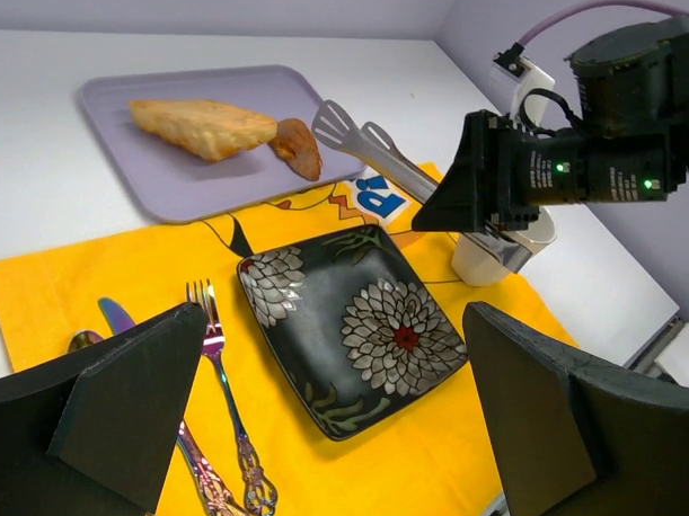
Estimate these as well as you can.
Query: nearer the camera? the spot at pixel [126, 498] or the spot at pixel [141, 237]
Tell me briefly.
Result: The spot at pixel [126, 498] is in front.
Query: what's the gap in depth from the spot at pixel [26, 288] to the spot at pixel [385, 338]
Tell me briefly.
Result: That's about 94 millimeters.
Query: Which one is closer up, the spot at pixel [62, 411] or the spot at pixel [337, 352]? Tell me briefly.
Result: The spot at pixel [62, 411], it seems.
Query: distance the spot at pixel [385, 338] and the spot at pixel [141, 237]
Tell me briefly.
Result: Close to 259 millimeters.
Query: Is the spot at pixel [64, 277] more distant from the camera than 200 millimeters?
Result: Yep.
Query: Give an estimate of the distance between the spot at pixel [62, 411] and the spot at pixel [64, 277]. Tell me briefly.
Result: That's roughly 354 millimeters.
